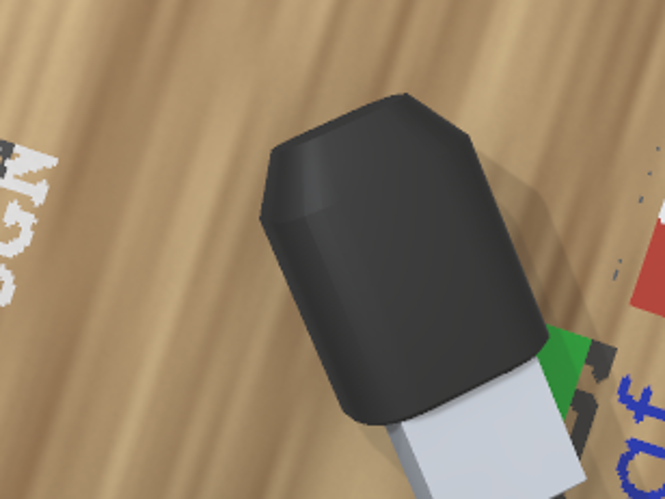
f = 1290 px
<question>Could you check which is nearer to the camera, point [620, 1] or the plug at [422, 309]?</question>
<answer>the plug at [422, 309]</answer>
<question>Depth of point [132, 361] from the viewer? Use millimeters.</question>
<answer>132 mm</answer>
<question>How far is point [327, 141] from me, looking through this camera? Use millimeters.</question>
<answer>121 mm</answer>
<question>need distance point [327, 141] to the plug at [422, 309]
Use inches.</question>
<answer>0.7 in</answer>
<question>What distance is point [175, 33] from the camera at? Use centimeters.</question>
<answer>13.0 cm</answer>
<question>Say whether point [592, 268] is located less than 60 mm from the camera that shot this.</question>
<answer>no</answer>
